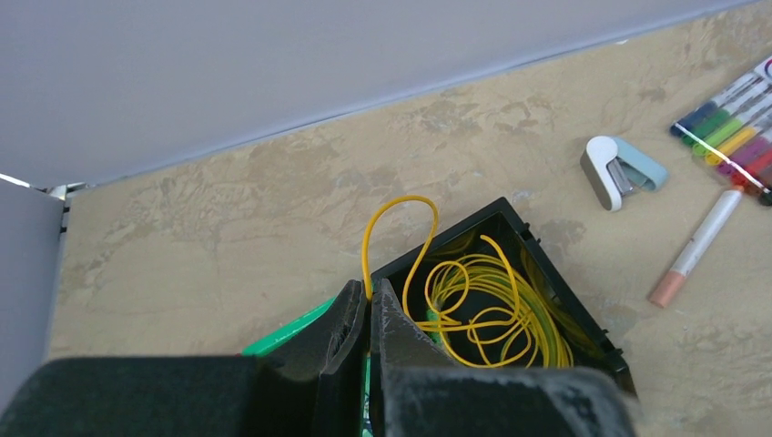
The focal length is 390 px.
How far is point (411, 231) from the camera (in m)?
0.390
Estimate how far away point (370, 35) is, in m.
0.361
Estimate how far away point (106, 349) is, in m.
0.435
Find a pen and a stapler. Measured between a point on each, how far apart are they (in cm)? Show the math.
Pen: pixel (705, 232), depth ≈ 31.9 cm
Stapler: pixel (617, 166), depth ≈ 34.0 cm
Difference across the image ≈ 8.4 cm
Depth difference = 34.0 − 31.9 = 2.1 cm
Distance = √(difference across the image² + depth difference²) = √(8.4² + 2.1²) = 8.7 cm
